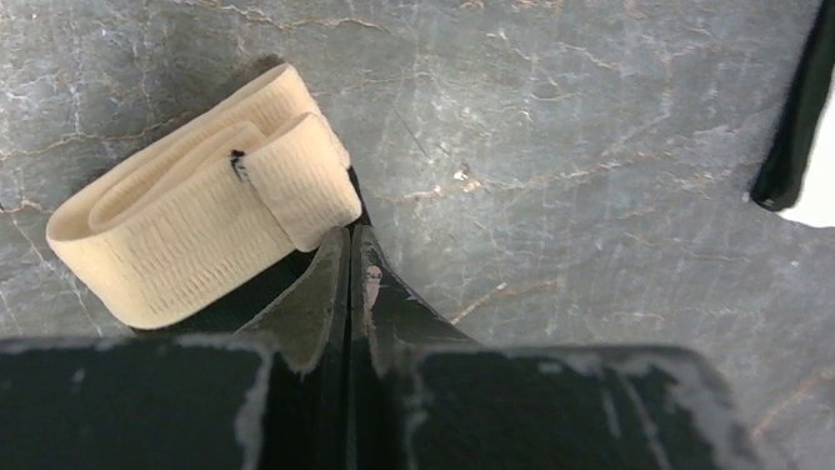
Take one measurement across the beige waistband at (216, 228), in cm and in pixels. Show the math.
True span: about 4.3 cm
Endpoints: (161, 139), (248, 279)
Span in the image = sqrt((248 - 161)^2 + (279 - 139)^2) = 165 px
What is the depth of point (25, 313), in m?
0.146
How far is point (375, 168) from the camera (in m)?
0.173
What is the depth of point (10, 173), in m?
0.133
